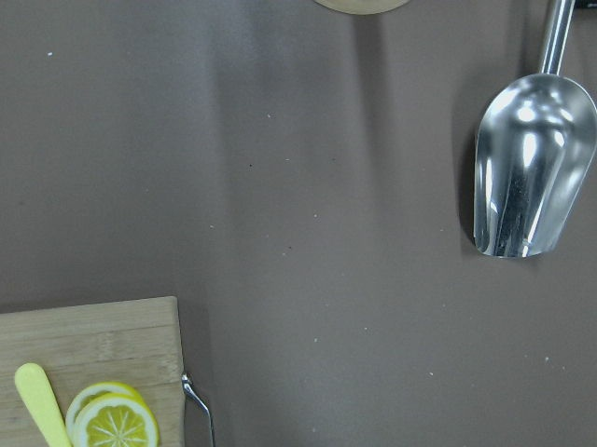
In camera coordinates, point (527,359) has a depth of 36.2 cm.
Looking through the camera, point (576,122) is about 33.4 cm away.
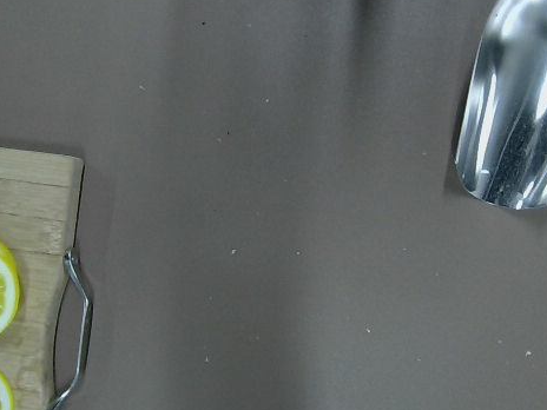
In camera coordinates, point (81,317) has a depth of 36.7 cm.
Looking through the camera, point (403,202) is about 34.6 cm away.
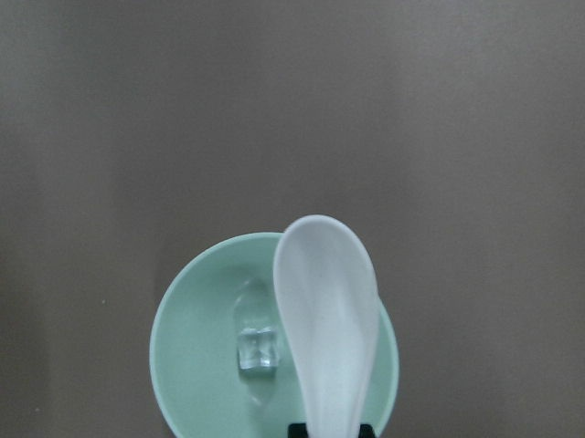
In camera coordinates, point (3,379) has a depth of 30.4 cm.
Looking through the camera, point (292,192) is about 28.2 cm away.
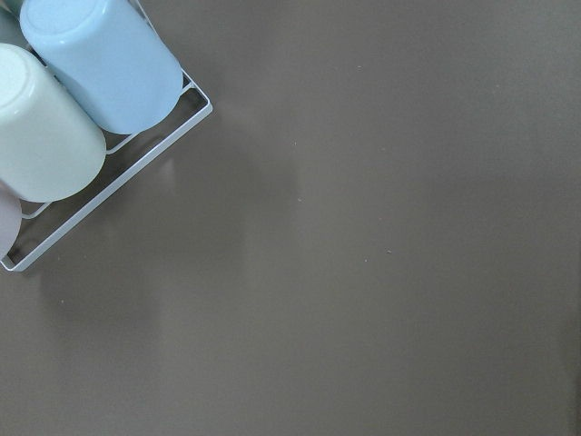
In camera coordinates, point (489,411) has a depth of 34.9 cm.
Looking through the camera, point (255,196) is about 37.9 cm away.
